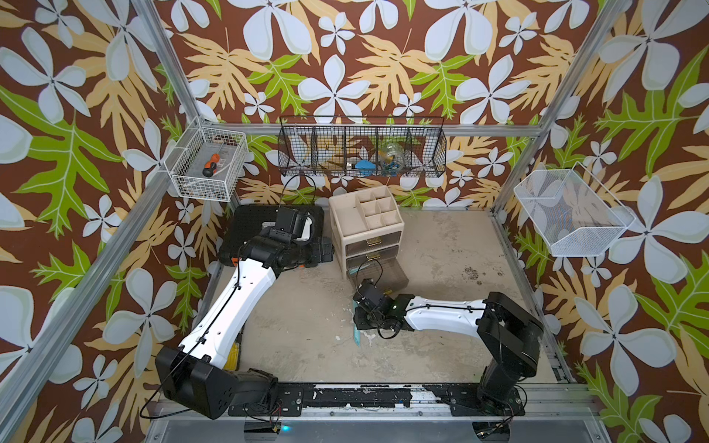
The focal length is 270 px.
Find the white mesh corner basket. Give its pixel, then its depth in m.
(575, 213), 0.824 m
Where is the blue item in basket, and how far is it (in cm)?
(365, 166), 96.9 cm
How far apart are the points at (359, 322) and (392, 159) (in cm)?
59.1
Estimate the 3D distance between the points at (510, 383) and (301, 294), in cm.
68.5
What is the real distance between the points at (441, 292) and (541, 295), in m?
0.361
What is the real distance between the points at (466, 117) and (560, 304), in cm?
70.0
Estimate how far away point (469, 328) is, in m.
0.501
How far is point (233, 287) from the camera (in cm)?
46.9
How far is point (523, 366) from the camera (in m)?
0.457
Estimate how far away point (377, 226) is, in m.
0.849
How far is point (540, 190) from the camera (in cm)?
99.2
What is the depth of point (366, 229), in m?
0.845
